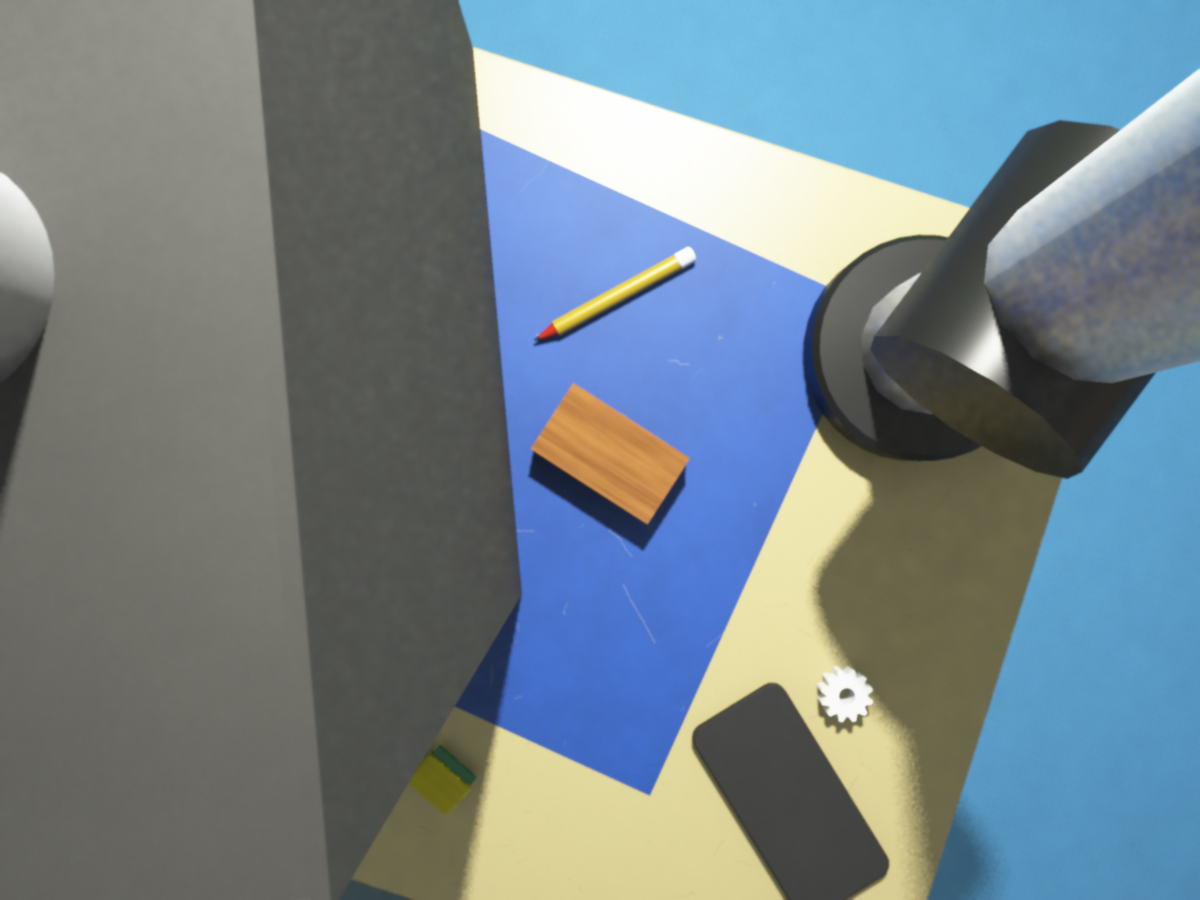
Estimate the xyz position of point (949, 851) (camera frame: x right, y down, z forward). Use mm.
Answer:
(475, 546, 1361)

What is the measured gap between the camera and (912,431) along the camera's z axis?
614mm

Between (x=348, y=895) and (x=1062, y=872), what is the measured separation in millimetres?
944

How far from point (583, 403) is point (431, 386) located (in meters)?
0.267

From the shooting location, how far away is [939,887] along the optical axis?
1.361m

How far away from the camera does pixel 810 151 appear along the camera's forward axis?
4.507ft

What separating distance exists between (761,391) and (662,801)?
0.894ft

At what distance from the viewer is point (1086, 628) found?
1.365m

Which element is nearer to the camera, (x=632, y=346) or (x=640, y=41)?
(x=632, y=346)

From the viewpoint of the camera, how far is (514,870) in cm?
64.6

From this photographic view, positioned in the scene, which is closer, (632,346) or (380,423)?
(380,423)

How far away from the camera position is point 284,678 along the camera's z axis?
7.43 inches

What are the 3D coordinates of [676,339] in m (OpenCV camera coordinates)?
(0.050, -0.072, 0.650)

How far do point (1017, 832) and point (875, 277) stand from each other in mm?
1052

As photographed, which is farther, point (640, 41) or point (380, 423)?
point (640, 41)

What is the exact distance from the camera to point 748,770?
638mm

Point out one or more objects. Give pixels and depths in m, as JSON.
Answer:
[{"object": "pen", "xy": [619, 293], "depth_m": 0.640}, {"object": "block", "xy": [610, 453], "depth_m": 0.621}]

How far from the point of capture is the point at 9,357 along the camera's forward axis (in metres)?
0.184
